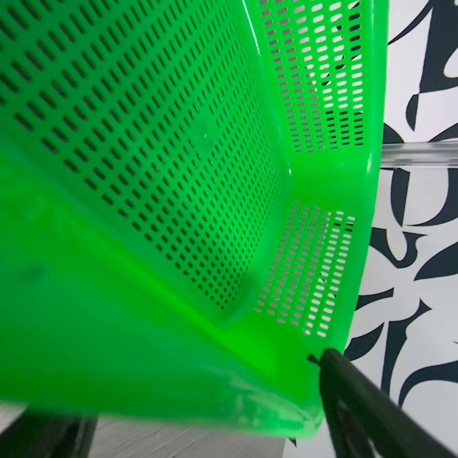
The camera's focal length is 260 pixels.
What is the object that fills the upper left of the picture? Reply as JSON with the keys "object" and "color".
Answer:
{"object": "plastic basket with holes", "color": "green"}
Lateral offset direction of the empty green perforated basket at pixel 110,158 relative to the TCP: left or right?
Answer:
Left.
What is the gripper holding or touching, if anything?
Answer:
The dark gripper finger at the lower right seems to be touching the rim of the green basket, though it's hard to tell if it has a firm hold.
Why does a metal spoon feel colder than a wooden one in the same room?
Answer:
Metal conducts heat away from your hand faster than wood does, so it feels colder even at the same temperature.
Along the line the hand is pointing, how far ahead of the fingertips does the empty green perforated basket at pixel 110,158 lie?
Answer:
About 7.5 cm.
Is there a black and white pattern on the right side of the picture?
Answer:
Yes, there is a bold black and white pattern on the right.
